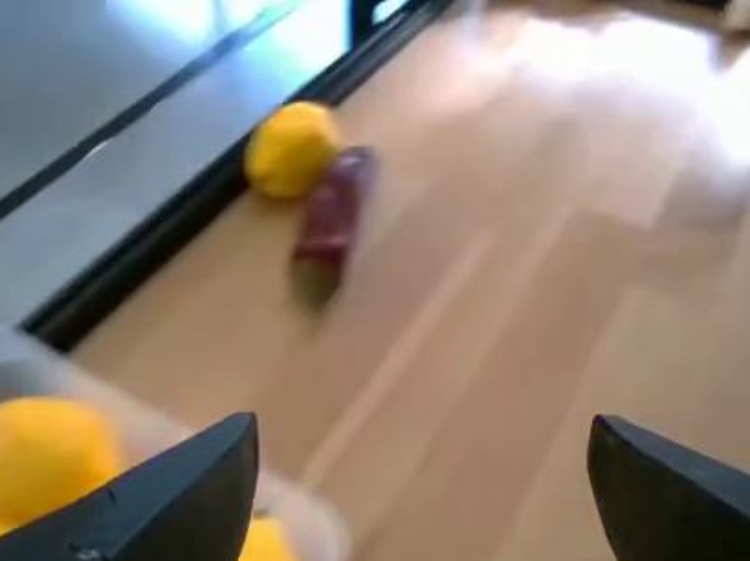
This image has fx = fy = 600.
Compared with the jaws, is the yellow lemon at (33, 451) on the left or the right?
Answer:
Left, that's it.
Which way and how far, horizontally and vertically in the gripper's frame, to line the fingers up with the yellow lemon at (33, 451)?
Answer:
Go 144 millimetres left and 65 millimetres down.
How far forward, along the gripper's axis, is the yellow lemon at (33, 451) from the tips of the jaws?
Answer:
About 103 millimetres.
